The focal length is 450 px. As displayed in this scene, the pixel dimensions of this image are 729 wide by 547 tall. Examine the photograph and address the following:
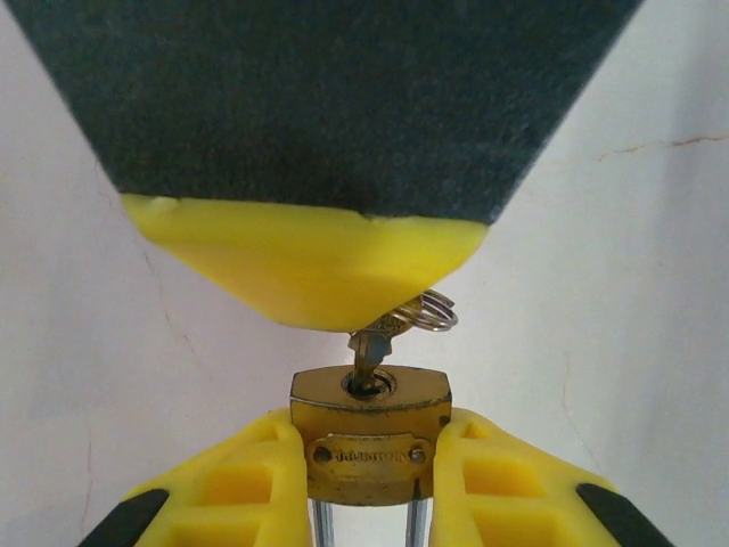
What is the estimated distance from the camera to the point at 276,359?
231mm

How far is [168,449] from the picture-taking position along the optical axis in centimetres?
26.0

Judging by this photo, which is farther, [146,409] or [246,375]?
[146,409]

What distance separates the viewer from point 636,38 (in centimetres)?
16.8

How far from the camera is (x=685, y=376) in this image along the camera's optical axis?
0.496 ft

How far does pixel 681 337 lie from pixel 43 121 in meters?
0.449

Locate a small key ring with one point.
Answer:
(434, 310)

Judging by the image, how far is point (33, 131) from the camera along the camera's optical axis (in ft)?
1.203

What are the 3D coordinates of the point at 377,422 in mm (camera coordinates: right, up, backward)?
(2, -26, -79)

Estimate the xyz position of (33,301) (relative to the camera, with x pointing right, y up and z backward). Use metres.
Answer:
(-0.256, -0.022, -0.342)

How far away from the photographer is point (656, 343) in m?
0.156

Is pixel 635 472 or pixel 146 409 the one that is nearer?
pixel 635 472

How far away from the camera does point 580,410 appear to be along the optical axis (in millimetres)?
165

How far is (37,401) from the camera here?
0.328 meters

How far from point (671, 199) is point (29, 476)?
16.79 inches

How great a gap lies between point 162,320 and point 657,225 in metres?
0.260

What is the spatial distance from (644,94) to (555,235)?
6.0 centimetres

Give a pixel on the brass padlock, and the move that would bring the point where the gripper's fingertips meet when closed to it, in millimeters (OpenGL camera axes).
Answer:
(370, 439), offset (-1, 5, 14)
